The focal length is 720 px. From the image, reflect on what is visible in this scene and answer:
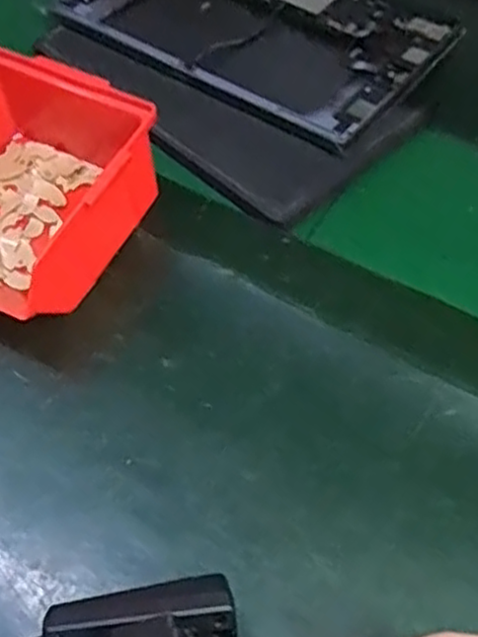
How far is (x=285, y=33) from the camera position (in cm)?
52.1

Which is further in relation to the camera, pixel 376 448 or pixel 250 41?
pixel 250 41

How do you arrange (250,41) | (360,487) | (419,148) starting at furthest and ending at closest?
(250,41) → (419,148) → (360,487)

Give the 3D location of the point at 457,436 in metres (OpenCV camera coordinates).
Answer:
(0.106, 0.058, 0.357)

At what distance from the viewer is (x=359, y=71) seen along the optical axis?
496mm

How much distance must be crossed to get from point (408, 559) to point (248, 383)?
0.373 feet

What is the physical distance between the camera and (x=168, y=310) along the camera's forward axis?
0.397 metres

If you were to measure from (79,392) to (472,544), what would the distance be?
205 millimetres

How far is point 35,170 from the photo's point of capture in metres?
0.439

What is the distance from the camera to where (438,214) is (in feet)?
1.447

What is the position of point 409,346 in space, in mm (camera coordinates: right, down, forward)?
(89, 15, 387)

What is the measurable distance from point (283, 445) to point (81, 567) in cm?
11.2

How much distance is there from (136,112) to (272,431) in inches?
6.98

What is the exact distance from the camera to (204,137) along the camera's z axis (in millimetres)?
451

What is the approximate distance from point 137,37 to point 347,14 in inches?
5.89

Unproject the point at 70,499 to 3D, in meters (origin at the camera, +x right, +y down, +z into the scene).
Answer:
(-0.081, 0.087, 0.339)

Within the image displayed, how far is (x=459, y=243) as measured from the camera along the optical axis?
432 millimetres

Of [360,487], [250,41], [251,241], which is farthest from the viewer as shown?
[250,41]

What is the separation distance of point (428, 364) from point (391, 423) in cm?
4.1

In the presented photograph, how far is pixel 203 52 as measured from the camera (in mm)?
510

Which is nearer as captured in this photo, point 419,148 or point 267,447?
point 267,447

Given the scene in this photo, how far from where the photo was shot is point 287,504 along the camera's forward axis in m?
0.339
